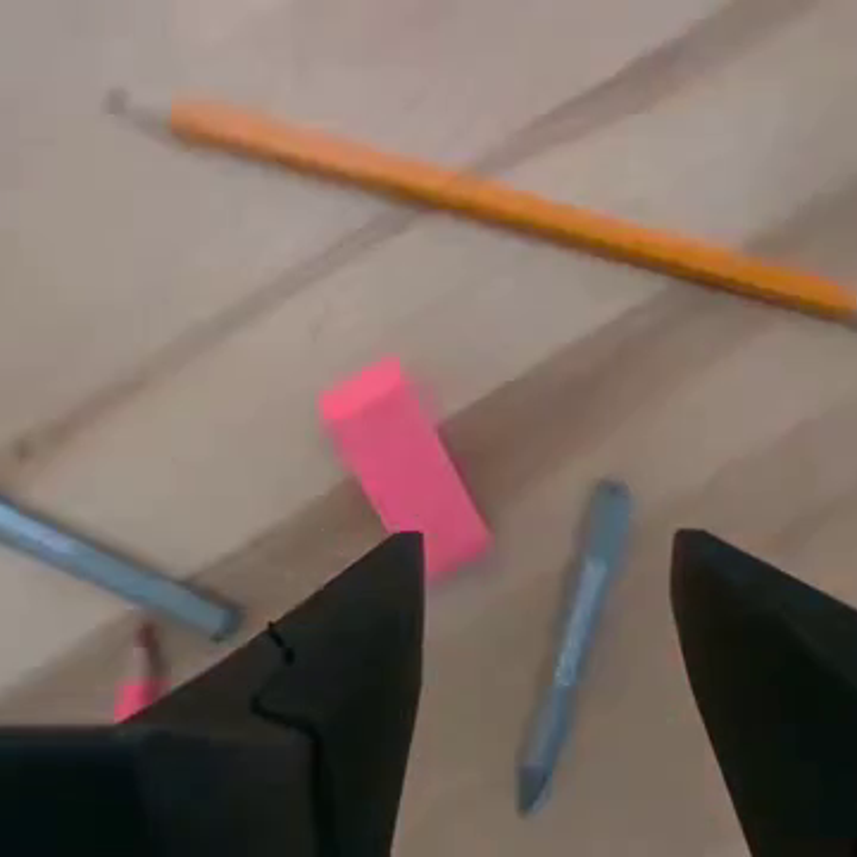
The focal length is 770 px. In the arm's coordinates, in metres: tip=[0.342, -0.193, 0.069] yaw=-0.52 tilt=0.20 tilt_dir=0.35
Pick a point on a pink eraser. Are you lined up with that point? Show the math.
Pink eraser: pixel (408, 467)
Going straight down, the gripper lands at: (482, 452)
Offset right in the picture ≈ -0.018 m
Offset up in the picture ≈ -0.002 m
Picture right, in the arm's axes = (cos(yaw), sin(yaw)) = (cos(-0.52), sin(-0.52)) = (0.868, -0.497)
Picture up, in the arm's axes = (-sin(yaw), cos(yaw)) = (0.497, 0.868)
Move = offset right × picture right + offset up × picture up = -0.018 × (0.868, -0.497) + (-0.002) × (0.497, 0.868) = (-0.017, 0.007) m
New position = tip + move = (0.342, -0.193) + (-0.017, 0.007) = (0.325, -0.186) m
Length of the move = √((-0.017)² + 0.007²) = 0.018 m
Lined up (within 0.02 m)? 0.018 < 0.02, so yes
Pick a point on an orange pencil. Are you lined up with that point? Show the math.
Orange pencil: pixel (524, 217)
Going straight down, the gripper lands at: (482, 452)
Offset right in the picture ≈ 0.009 m
Offset up in the picture ≈ 0.055 m
Picture right, in the arm's axes = (cos(yaw), sin(yaw)) = (cos(-0.52), sin(-0.52)) = (0.868, -0.497)
Picture up, in the arm's axes = (-sin(yaw), cos(yaw)) = (0.497, 0.868)
Move = offset right × picture right + offset up × picture up = 0.009 × (0.868, -0.497) + 0.055 × (0.497, 0.868) = (0.035, 0.043) m
New position = tip + move = (0.342, -0.193) + (0.035, 0.043) = (0.377, -0.150) m
Length of the move = √(0.035² + 0.043²) = 0.055 m
Lined up (within 0.02 m)? 0.055 ≥ 0.02, so no
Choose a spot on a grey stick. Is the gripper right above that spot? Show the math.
Grey stick: pixel (570, 624)
Going straight down, the gripper lands at: (482, 452)
Offset right in the picture ≈ 0.021 m
Offset up in the picture ≈ -0.043 m
Picture right, in the arm's axes = (cos(yaw), sin(yaw)) = (cos(-0.52), sin(-0.52)) = (0.868, -0.497)
Picture up, in the arm's axes = (-sin(yaw), cos(yaw)) = (0.497, 0.868)
Move = offset right × picture right + offset up × picture up = 0.021 × (0.868, -0.497) + (-0.043) × (0.497, 0.868) = (-0.003, -0.048) m
New position = tip + move = (0.342, -0.193) + (-0.003, -0.048) = (0.339, -0.241) m
Length of the move = √((-0.003)² + (-0.048)²) = 0.048 m
Lined up (within 0.02 m)? 0.048 ≥ 0.02, so no
